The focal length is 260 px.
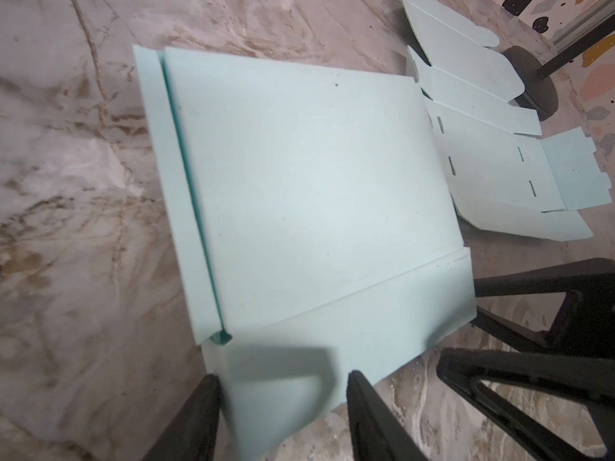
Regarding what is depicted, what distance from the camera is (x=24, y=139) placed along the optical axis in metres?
0.108

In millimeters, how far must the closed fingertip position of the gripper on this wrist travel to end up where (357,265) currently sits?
57

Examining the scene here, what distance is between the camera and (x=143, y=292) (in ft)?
0.367

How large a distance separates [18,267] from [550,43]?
870mm

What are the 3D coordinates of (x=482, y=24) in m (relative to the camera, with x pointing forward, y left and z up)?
(0.446, -0.268, 0.297)

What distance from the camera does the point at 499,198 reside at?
0.963 ft

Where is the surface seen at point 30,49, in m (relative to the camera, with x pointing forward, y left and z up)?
(0.121, 0.138, 0.085)

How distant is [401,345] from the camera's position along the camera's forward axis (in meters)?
0.125

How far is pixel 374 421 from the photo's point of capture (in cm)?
7.0

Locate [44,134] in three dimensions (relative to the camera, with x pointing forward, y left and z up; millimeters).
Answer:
(112, 124, 42)

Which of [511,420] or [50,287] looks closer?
[50,287]

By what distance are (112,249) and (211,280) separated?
64 mm

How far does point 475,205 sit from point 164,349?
0.933ft

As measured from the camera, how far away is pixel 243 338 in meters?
0.083

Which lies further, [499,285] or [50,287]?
[499,285]

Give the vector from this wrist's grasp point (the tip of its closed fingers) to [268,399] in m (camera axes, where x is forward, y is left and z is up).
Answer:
(-0.006, 0.004, 0.001)

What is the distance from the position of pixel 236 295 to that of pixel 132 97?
12.7 centimetres

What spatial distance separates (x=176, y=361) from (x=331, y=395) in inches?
2.72

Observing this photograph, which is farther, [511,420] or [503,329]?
[503,329]

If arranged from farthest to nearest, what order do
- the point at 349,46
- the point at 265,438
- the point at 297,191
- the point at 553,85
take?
the point at 553,85 > the point at 349,46 > the point at 297,191 > the point at 265,438

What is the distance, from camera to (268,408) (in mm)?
85

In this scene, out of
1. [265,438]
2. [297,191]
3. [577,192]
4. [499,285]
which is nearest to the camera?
[265,438]

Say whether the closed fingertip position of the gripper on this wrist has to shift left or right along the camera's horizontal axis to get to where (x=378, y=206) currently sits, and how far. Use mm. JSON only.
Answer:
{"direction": "right", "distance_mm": 44}

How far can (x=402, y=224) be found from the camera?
0.138m

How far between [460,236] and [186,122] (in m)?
0.157

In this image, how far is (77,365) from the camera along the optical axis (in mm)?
93

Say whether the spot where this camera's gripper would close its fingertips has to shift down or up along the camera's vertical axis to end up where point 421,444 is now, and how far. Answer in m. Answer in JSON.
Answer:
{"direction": "down", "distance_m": 0.065}
